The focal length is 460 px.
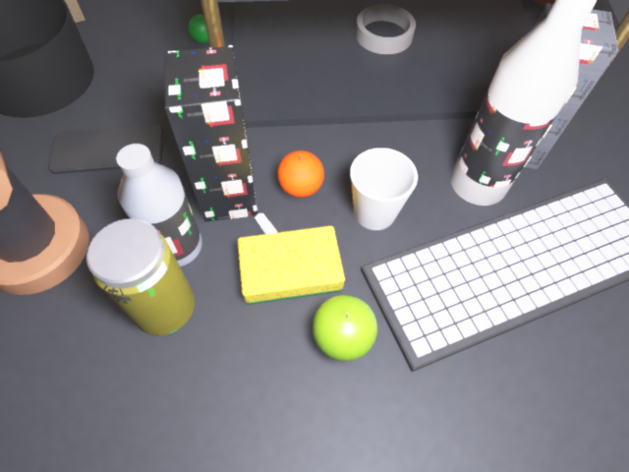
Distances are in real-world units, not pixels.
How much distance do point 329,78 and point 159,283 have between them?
432 millimetres

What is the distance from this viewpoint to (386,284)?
528 millimetres

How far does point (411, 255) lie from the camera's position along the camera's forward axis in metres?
0.548

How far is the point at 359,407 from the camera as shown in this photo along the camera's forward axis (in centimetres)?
47.6

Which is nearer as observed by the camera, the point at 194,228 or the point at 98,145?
the point at 194,228

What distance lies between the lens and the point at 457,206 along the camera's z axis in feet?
1.987

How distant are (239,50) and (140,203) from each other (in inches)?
15.32

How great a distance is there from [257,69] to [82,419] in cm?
52.4

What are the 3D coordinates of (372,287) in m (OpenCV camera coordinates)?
(0.067, 0.059, 0.531)

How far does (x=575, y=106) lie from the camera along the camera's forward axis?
1.773ft

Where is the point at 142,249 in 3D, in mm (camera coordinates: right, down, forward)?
(-152, 12, 409)

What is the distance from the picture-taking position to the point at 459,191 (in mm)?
609

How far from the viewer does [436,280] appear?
532 mm

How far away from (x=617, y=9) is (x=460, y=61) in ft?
5.142

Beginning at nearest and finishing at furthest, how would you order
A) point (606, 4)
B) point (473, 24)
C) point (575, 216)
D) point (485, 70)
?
point (575, 216), point (485, 70), point (473, 24), point (606, 4)

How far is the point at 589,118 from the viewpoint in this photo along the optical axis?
0.690 m

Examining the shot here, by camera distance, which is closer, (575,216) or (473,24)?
(575,216)
